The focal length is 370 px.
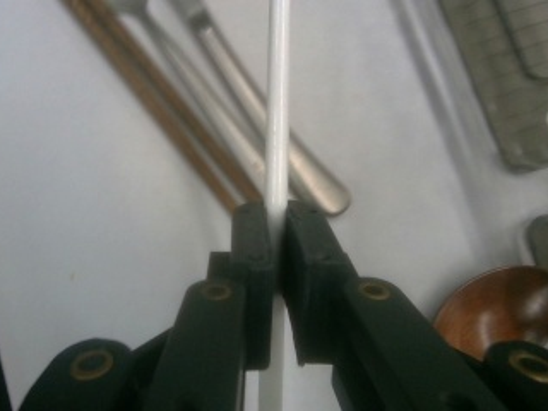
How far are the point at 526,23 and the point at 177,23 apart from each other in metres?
0.150

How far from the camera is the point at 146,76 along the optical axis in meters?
0.170

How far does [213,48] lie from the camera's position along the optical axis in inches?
6.95

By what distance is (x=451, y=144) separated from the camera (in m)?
0.191

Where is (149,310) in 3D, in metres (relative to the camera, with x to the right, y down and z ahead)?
(-0.055, 0.046, 0.160)

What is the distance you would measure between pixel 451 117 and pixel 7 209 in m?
0.215

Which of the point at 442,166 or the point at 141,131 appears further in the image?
the point at 442,166

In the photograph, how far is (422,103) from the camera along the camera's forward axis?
0.192 m

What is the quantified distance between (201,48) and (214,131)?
0.135 feet

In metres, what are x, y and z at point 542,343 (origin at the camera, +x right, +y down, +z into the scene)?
(0.116, 0.060, 0.172)

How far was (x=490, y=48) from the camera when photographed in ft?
0.581

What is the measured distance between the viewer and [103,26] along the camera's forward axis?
0.169m

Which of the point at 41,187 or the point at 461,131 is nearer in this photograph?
the point at 41,187

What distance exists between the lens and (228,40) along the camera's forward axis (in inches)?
7.08

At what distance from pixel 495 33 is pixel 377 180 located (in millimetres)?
81

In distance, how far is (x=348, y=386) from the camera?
0.067m

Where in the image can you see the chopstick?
(276, 103)
